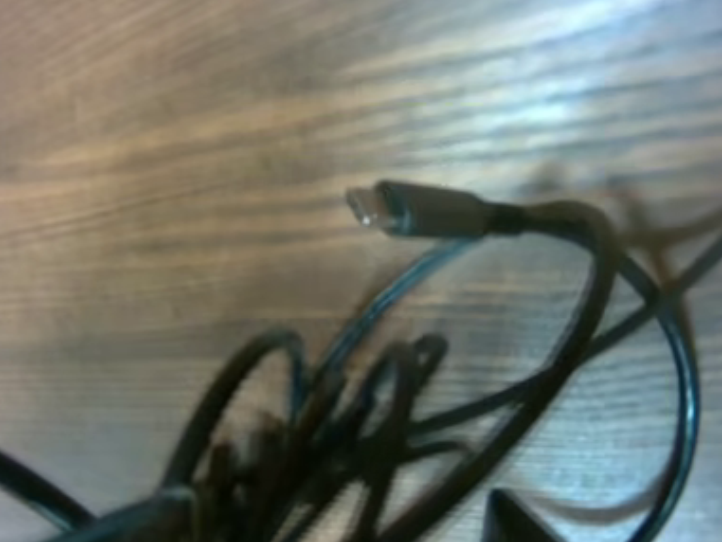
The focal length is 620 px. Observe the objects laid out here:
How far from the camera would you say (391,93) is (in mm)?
181

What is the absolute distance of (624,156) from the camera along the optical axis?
0.528 feet

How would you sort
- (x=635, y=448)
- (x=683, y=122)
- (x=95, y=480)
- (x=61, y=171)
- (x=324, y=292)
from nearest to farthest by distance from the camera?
(x=683, y=122) → (x=635, y=448) → (x=324, y=292) → (x=61, y=171) → (x=95, y=480)

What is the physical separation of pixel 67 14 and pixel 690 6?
7.77 inches

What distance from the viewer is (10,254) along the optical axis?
25.8 cm

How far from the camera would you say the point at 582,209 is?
0.17 metres

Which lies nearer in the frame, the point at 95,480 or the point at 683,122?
the point at 683,122

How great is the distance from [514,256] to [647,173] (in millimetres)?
41

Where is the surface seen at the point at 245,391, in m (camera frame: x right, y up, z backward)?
(-0.042, -0.044, -0.225)

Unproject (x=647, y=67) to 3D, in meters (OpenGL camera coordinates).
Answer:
(0.071, 0.051, -0.155)

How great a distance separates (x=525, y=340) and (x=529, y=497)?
0.174 feet

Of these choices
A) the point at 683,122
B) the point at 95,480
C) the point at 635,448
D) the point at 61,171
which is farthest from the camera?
the point at 95,480

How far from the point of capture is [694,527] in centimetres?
17.6

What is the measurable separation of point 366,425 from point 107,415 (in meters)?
0.12

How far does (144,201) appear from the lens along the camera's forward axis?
224 millimetres

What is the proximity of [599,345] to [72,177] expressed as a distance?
19.7 centimetres

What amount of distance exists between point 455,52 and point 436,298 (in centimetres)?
7.1

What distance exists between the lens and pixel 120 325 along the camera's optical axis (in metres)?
0.24

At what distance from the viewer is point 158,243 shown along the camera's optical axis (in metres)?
0.23

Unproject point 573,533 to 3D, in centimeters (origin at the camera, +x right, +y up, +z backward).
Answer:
(6.7, -8.3, -19.1)

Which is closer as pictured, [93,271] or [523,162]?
[523,162]

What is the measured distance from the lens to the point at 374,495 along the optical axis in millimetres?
206

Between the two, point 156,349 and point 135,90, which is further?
point 156,349
